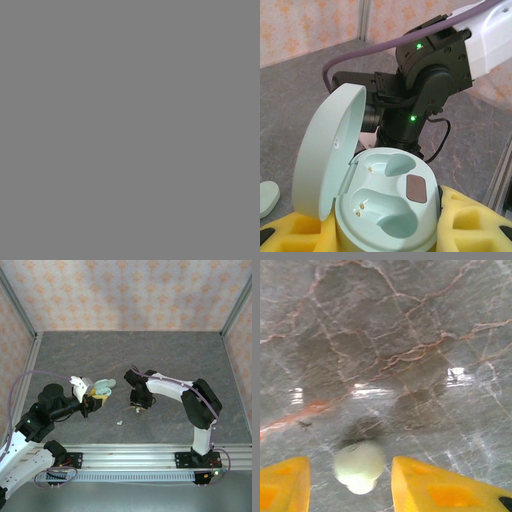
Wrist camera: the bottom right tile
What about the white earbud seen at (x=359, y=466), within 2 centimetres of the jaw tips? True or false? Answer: True.
